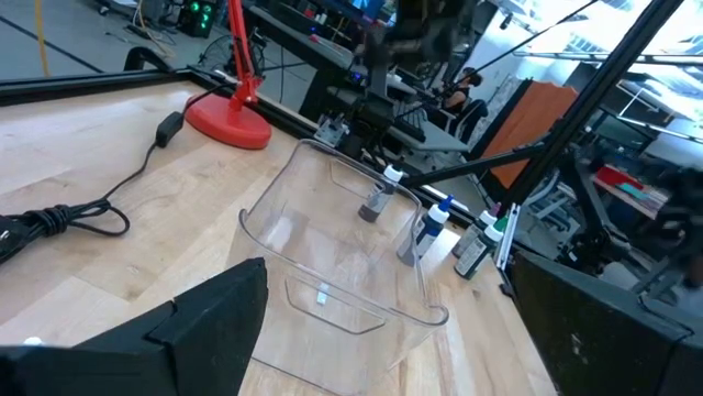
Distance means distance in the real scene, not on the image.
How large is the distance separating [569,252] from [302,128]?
2.259 feet

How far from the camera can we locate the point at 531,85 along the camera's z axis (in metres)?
3.024

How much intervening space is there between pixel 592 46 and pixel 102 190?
4604 millimetres

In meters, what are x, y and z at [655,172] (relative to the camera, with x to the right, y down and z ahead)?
(2.807, -0.273, 3.281)

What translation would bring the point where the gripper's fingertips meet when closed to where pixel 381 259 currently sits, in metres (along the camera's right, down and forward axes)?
(0.025, 0.054, 0.345)

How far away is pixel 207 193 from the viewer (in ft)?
1.407

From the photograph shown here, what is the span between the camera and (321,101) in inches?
45.87

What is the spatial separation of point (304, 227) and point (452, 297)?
235 mm

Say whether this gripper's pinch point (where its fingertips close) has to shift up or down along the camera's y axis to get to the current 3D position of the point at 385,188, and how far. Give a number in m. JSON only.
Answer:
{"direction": "up", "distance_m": 0.036}

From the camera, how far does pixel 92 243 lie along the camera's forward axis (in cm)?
28.9

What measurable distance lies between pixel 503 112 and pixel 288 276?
333.2 centimetres

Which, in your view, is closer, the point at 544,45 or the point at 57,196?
the point at 57,196

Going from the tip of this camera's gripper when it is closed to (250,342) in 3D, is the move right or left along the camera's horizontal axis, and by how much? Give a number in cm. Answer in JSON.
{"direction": "left", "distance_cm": 3.7}

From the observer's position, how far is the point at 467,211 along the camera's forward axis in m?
0.841

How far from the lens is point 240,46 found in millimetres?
602

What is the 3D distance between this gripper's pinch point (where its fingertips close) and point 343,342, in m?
0.176

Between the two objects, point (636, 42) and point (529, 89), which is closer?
point (636, 42)

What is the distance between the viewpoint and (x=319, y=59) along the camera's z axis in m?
1.130

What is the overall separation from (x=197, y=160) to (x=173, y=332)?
46.2cm

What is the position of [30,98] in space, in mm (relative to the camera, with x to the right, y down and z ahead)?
(-374, -119, 406)

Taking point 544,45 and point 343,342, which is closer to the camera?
point 343,342

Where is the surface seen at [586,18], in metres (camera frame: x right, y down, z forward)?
(2.384, -1.885, 3.619)

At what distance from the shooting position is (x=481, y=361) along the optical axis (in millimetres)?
420

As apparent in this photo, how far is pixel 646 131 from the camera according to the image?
3.667m

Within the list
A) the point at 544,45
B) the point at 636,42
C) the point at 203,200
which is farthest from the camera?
the point at 544,45

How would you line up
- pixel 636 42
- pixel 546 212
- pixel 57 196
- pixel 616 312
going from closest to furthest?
pixel 616 312 < pixel 57 196 < pixel 636 42 < pixel 546 212

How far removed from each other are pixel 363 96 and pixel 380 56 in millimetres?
168
